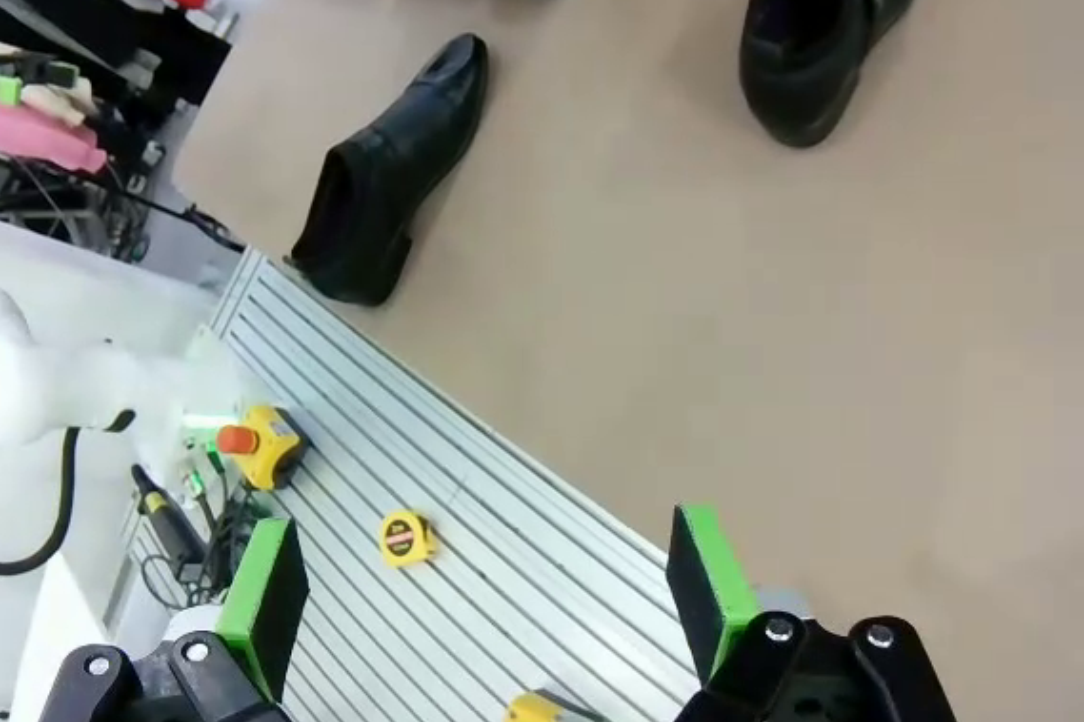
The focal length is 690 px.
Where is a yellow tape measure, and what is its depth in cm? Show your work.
Position in the image: (404, 536)
Opposite edges: (401, 511), (413, 565)
Apparent span = √((413 − 401)² + (565 − 511)²) = 55 px
Actual span ≈ 5.9 cm
Depth = focal length × actual span ÷ apparent span = 690 × 5.9 ÷ 55 = 74.0 cm
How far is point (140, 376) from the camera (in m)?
0.806
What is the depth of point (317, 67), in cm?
78.1
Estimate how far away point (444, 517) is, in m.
0.712
